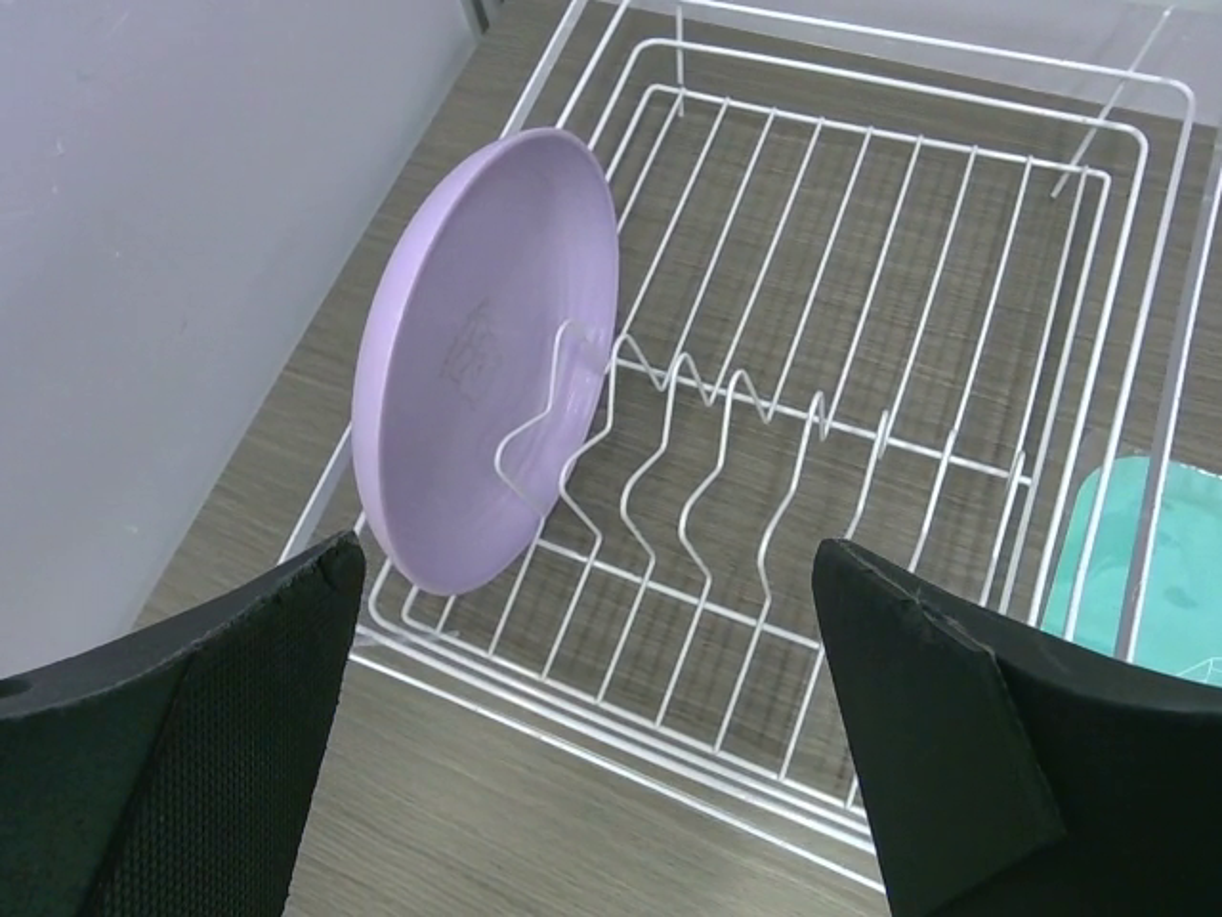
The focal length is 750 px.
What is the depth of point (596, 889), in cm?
34.8
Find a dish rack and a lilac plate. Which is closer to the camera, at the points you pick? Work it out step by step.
Dish rack: pixel (881, 314), depth: about 42.1 cm
Lilac plate: pixel (506, 256), depth: about 31.6 cm
Comparison: 31.6 < 42.1
Closer: lilac plate
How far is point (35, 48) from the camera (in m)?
0.31
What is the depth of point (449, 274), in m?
0.28
